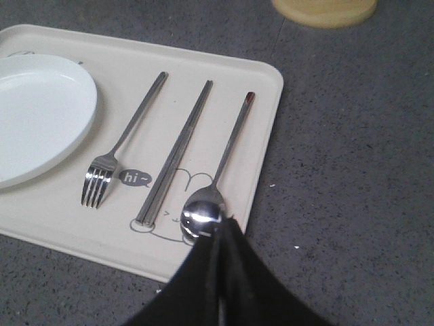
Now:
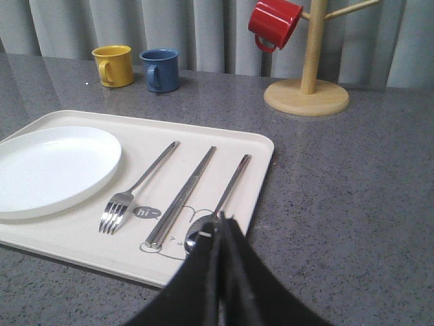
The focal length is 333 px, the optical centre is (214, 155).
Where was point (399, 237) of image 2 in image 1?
[421, 207]
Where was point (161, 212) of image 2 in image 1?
[152, 178]
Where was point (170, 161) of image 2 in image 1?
[158, 102]
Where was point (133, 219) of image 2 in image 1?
[120, 187]
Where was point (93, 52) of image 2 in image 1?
out of view
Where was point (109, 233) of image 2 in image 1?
[93, 206]
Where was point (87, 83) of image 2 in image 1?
out of view
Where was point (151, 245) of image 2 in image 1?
[143, 224]
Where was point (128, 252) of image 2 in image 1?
[117, 231]
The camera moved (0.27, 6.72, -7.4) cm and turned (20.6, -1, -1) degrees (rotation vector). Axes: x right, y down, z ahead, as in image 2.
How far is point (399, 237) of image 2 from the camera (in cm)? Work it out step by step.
In image 1: (421, 207)
Lens distortion: small
With the camera's turn undone = (421, 207) rotated by (-20.6, 1, 1) degrees = (456, 349)
Disparity in y = 349 - 237 = 112 px
Pixels from centre = 349 - 155 = 194 px
Depth = (focal length * move down - pixels from centre * move ahead) / disparity = (333 * 6.72 - 194 * (-7.4)) / 112 = (2237.76 - (-1435.6)) / 112 = 3673.36 / 112 = 32.8 cm
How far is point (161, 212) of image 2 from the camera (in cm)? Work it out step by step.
In image 1: (152, 178)
Lens distortion: small
With the camera's turn undone = (152, 178) rotated by (-20.6, 1, 1) degrees = (151, 306)
Disparity in y = 306 - 212 = 94 px
Pixels from centre = 306 - 155 = 151 px
Depth = (focal length * move down - pixels from centre * move ahead) / disparity = (333 * 6.72 - 151 * (-7.4)) / 94 = (2237.76 - (-1117.4)) / 94 = 3355.16 / 94 = 35.7 cm
